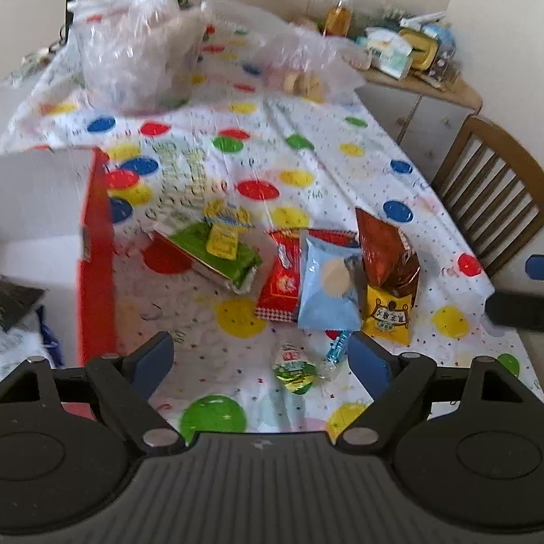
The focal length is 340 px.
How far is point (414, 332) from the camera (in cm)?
33.0
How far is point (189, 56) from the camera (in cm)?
47.0
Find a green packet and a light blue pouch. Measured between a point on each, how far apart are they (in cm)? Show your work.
Green packet: at (180, 228), depth ≈ 33.2 cm
Light blue pouch: at (332, 271), depth ≈ 30.5 cm
Gap across the image ≈ 15.0 cm
Depth gap = 33.2 − 30.5 = 2.7 cm
Straight-line distance = √(gap across the image² + depth gap²) = √(15.0² + 2.7²) = 15.2 cm
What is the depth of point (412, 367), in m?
0.088
